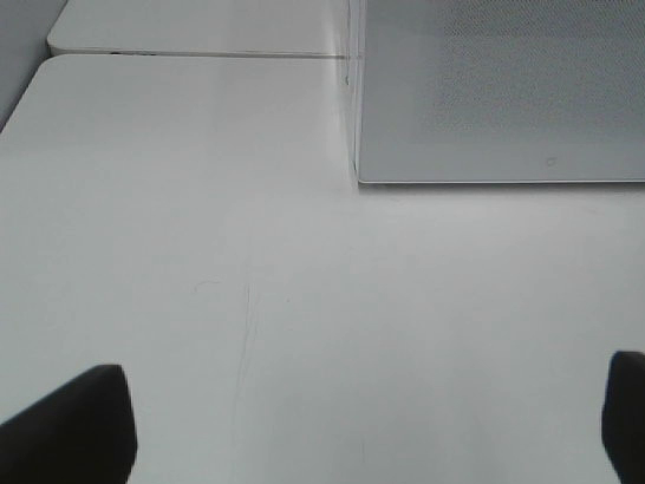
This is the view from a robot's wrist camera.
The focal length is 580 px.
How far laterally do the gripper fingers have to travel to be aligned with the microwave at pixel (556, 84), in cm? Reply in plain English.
I need to move sideways to line up with the microwave at pixel (556, 84), and the move is 14.5 centimetres to the right.
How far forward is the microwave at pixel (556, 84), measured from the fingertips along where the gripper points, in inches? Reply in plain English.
Looking down the gripper's axis, the fingertips are behind the microwave at pixel (556, 84) by 14.4 inches.
